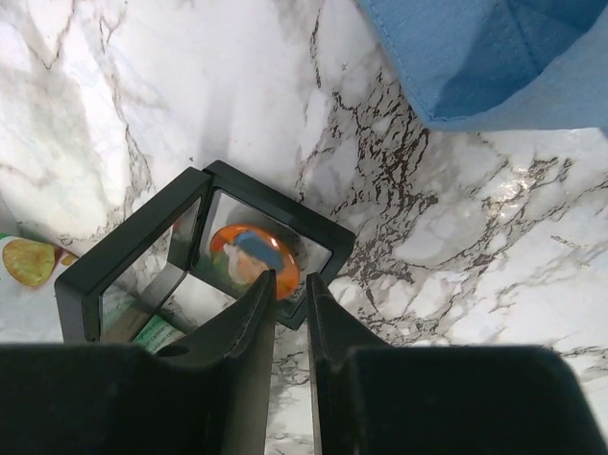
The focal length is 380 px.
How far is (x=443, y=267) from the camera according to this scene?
0.154 metres

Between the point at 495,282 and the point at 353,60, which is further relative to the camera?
the point at 495,282

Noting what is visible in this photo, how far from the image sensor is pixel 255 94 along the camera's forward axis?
137 mm

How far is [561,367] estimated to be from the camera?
0.109 feet

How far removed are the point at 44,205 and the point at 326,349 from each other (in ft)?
0.724

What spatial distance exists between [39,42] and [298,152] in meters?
0.117

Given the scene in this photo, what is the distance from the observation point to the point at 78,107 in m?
0.169

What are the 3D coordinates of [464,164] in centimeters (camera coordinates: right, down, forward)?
(5.4, -2.1, 12.7)

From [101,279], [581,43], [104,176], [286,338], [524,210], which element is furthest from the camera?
[286,338]

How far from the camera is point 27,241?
0.231m

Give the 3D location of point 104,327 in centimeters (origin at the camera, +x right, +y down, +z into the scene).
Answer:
(-6.5, 3.3, 12.2)

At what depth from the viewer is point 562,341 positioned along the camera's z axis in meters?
0.156

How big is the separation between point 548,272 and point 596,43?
94 mm

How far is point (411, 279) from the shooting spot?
0.164m

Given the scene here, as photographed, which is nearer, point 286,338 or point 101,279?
point 101,279

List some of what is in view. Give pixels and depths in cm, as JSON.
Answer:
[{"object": "black display case", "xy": [133, 238], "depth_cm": 11.7}, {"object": "table", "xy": [458, 238], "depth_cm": 14.4}]

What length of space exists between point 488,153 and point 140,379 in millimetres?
121

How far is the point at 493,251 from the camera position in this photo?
14.2 cm
